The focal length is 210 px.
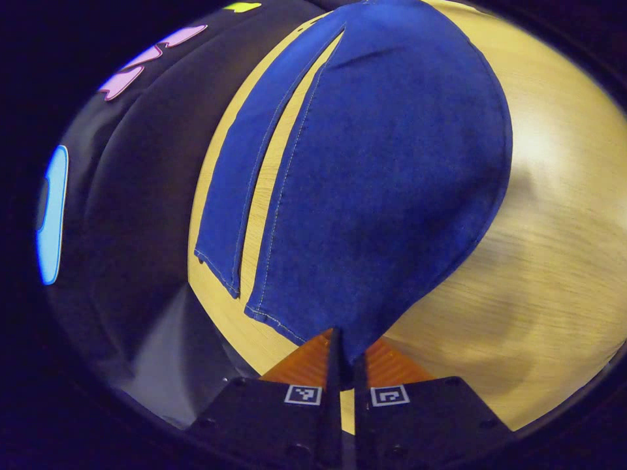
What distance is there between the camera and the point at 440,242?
9.3cm

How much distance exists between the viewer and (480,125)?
71 millimetres

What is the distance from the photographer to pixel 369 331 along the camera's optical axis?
0.117m

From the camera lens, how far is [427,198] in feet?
0.320

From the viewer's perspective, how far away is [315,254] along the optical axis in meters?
0.152

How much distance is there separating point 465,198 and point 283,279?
0.502ft

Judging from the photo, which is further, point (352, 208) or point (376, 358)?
point (352, 208)

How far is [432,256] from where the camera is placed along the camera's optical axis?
0.096 metres

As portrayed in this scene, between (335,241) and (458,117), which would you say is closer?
(458,117)

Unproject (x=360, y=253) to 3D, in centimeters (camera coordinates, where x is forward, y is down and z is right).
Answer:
(12.6, 1.3, 2.9)

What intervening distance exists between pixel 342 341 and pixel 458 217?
10.8 centimetres

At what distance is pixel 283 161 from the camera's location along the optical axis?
187 millimetres

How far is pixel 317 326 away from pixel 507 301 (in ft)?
0.430

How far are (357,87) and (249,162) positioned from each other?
0.539 feet

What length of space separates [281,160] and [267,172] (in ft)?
0.094

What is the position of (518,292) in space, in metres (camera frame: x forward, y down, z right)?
(0.062, 0.033, 0.100)

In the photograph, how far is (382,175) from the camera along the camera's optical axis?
0.384ft

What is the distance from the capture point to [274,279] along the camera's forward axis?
18.5 centimetres

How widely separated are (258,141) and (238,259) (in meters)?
0.167

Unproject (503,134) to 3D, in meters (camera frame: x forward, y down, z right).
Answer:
(0.063, -0.063, 0.096)

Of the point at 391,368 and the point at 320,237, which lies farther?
the point at 320,237
